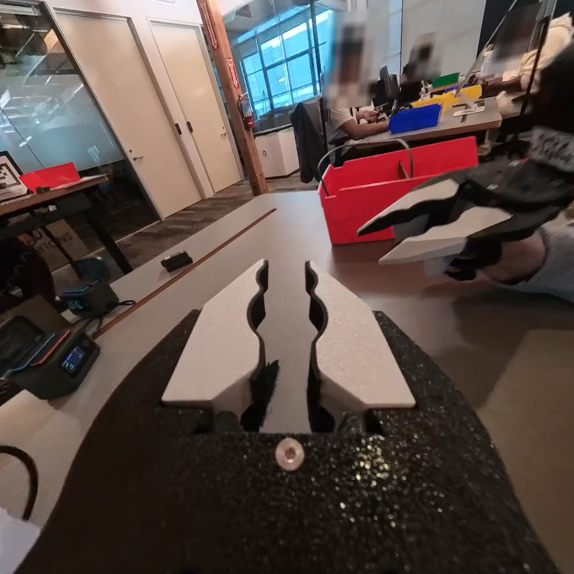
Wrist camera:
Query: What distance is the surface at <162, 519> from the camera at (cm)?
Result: 4.1 centimeters
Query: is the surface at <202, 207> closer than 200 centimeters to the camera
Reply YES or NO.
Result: NO
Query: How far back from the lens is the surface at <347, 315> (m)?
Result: 0.093 meters
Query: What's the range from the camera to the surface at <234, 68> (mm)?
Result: 3034 millimeters
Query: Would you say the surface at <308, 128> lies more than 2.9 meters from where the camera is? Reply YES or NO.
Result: NO
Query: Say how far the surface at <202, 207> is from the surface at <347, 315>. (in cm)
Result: 441.1 centimeters
